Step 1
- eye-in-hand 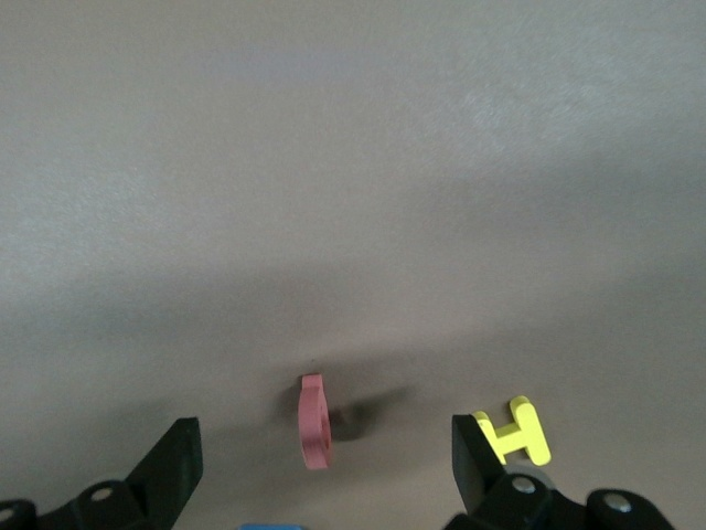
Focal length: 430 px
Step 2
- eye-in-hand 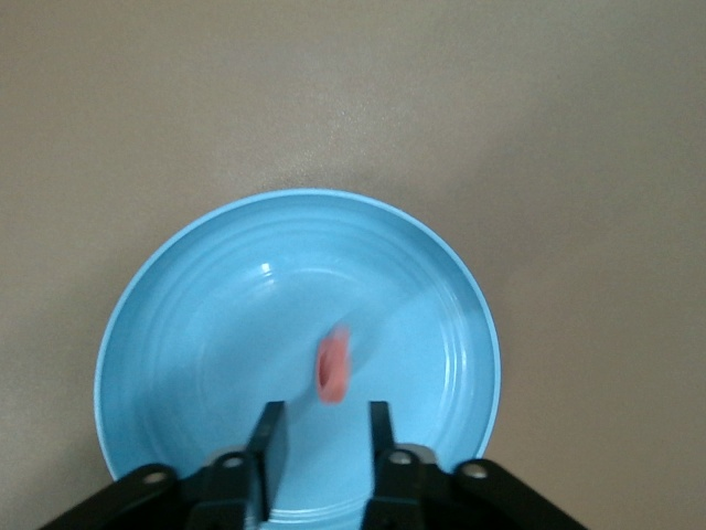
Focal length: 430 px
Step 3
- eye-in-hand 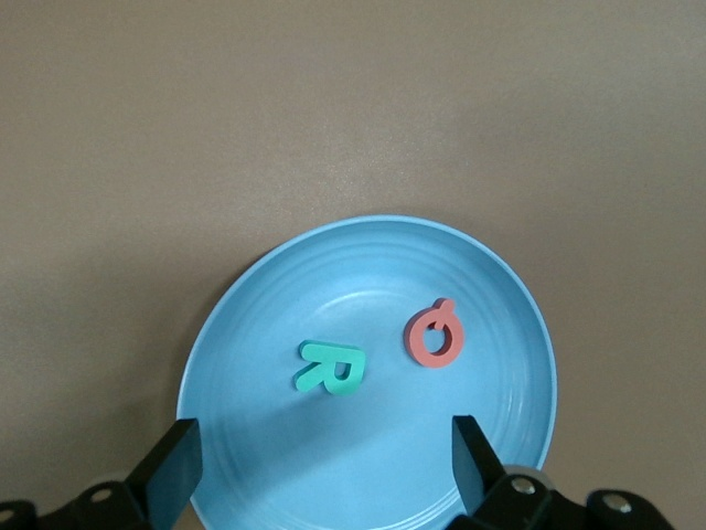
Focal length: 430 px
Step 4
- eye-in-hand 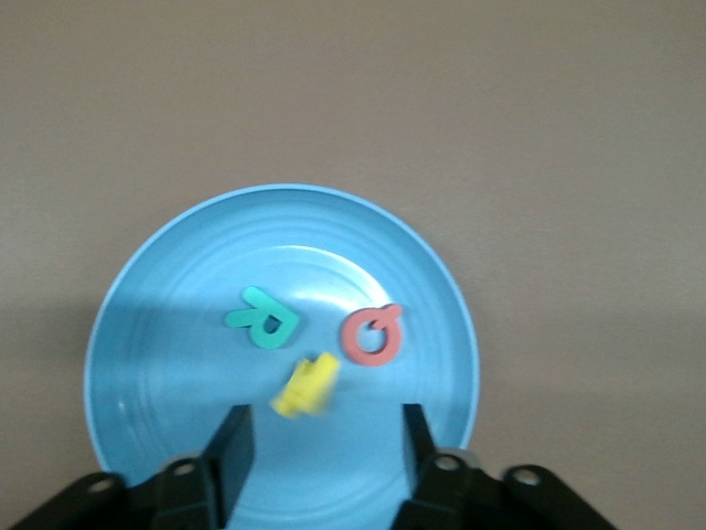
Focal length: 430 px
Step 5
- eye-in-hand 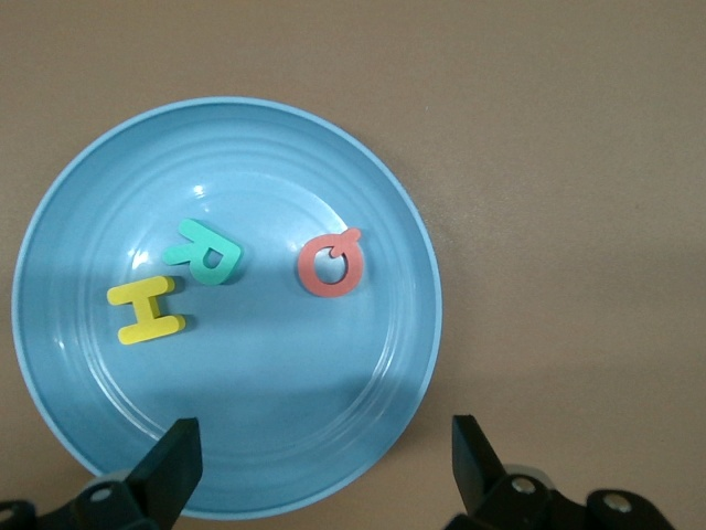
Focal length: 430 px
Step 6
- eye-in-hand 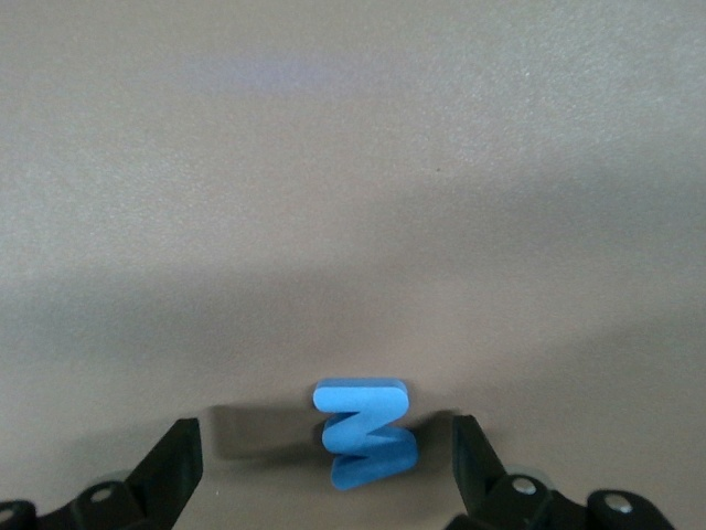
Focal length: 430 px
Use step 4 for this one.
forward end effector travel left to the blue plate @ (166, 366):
6.5 cm.
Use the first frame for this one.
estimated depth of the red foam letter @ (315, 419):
16.7 cm.
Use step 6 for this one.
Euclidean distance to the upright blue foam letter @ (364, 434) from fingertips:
2.3 cm.
